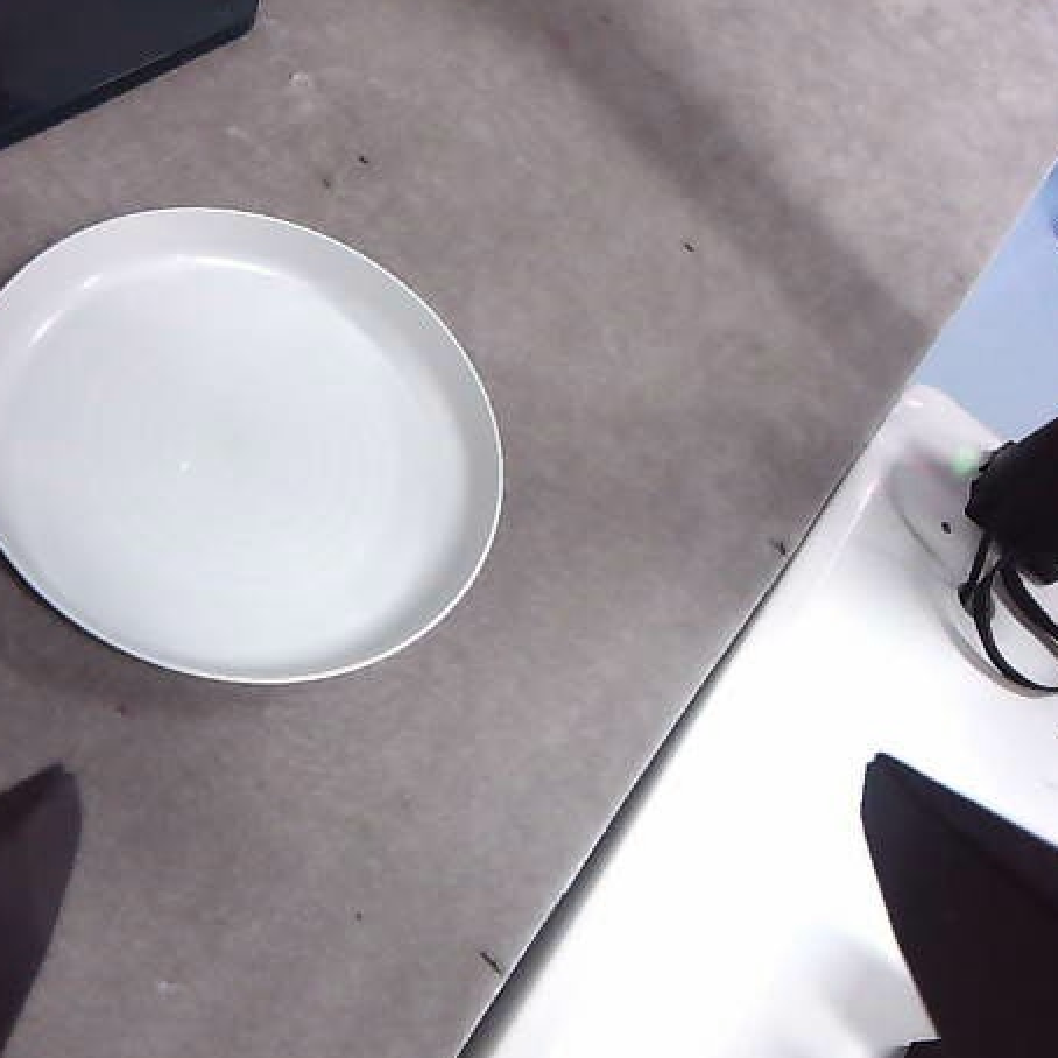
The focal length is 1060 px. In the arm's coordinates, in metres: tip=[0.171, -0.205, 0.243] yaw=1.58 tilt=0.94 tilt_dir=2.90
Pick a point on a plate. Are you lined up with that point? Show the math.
Plate: at (229, 441)
Going straight down, the gripper lands at: (228, 1023)
Gap right in the image: about -0.023 m
Gap up in the image: about 0.187 m
Image right, in the arm's axes = (cos(yaw), sin(yaw)) = (cos(1.58), sin(1.58)) = (-0.009, 1.000)
Image up, in the arm's axes = (-sin(yaw), cos(yaw)) = (-1.000, -0.009)
Move = gap right * image right + gap up * image up = -0.023 * (-0.009, 1.000) + 0.187 * (-1.000, -0.009) = (-0.187, -0.025) m
Goal = tip + move = (0.171, -0.205) + (-0.187, -0.025) = (-0.016, -0.230) m
Distance to move = sqrt((-0.187)^2 + (-0.025)^2) = 0.189 m
Lined up (within 0.02 m)? 0.189 >= 0.02, so no
